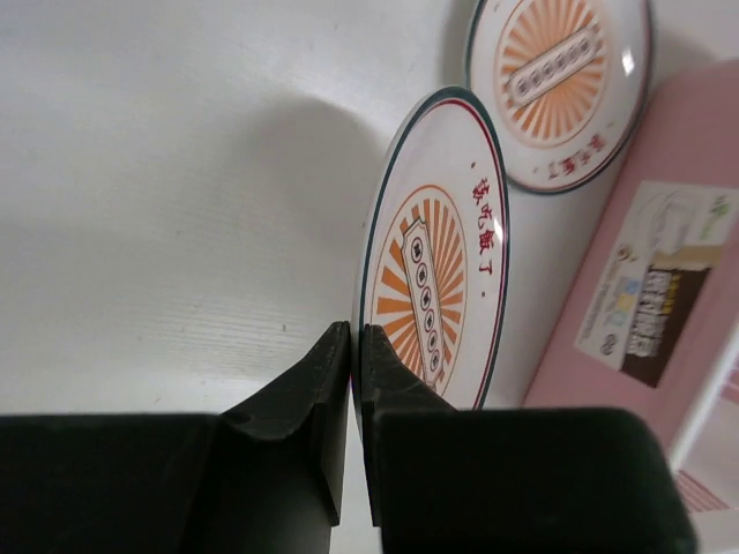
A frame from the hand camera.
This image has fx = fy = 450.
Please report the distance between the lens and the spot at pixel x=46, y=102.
21.6 centimetres
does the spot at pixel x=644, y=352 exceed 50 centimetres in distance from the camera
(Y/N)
N
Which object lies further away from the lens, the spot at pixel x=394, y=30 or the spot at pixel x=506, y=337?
the spot at pixel x=506, y=337
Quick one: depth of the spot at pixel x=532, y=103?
33.1 centimetres
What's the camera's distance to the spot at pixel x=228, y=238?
27.3 centimetres
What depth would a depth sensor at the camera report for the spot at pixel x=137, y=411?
28.2 centimetres
